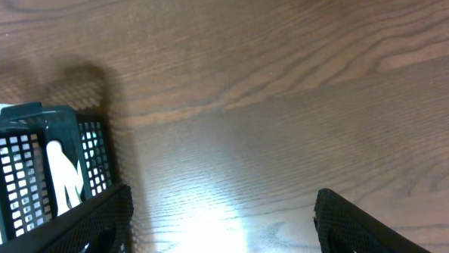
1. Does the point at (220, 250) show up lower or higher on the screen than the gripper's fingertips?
lower
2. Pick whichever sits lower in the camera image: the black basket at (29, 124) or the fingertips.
the fingertips
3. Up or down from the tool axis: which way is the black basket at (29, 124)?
down
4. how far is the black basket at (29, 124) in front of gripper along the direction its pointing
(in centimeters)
around 23.7 cm
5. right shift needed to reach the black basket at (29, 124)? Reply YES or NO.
NO
